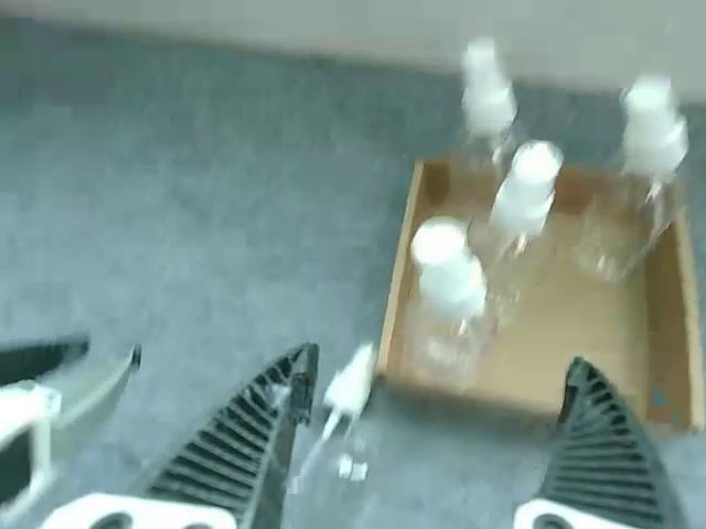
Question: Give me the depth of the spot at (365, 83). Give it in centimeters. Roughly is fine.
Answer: 42

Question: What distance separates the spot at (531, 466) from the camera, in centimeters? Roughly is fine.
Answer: 26

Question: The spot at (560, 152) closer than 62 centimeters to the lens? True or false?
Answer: True

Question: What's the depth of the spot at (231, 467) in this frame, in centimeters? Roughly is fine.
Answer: 9

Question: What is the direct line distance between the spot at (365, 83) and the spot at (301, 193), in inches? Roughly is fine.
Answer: 5

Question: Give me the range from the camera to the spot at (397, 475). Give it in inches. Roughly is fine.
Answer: 11

